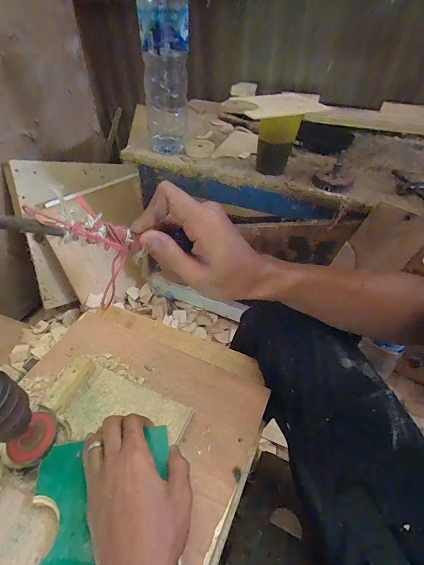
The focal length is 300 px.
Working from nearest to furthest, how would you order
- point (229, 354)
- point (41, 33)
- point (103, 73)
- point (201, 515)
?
point (201, 515) < point (229, 354) < point (41, 33) < point (103, 73)

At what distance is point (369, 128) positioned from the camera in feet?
2.244

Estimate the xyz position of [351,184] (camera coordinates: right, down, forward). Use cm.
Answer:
(24.0, -17.2, 54.5)

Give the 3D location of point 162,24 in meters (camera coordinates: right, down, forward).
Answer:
(-0.085, -0.436, 0.494)

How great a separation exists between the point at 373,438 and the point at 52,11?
3.876ft

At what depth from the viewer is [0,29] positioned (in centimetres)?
67.6

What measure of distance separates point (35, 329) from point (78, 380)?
52.5 cm

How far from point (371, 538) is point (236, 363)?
0.722ft

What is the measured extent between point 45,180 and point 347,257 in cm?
77.9

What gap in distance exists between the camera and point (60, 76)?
85.1cm

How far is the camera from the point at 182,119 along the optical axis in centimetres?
65.7

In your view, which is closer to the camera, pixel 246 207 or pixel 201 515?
pixel 201 515

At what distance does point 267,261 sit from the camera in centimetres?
29.3

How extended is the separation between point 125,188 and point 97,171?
12.6 cm

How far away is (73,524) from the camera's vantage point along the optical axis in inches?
10.55

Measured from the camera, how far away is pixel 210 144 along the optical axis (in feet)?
2.161

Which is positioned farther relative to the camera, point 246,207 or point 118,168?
point 118,168

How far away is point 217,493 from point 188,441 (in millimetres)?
57

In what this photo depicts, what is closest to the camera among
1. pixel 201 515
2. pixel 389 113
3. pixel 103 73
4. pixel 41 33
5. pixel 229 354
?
pixel 201 515

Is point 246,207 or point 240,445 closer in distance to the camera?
point 240,445

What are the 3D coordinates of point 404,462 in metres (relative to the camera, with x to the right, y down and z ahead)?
(0.196, 0.186, 0.334)

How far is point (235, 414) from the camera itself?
363 mm

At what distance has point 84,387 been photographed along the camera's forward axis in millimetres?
378
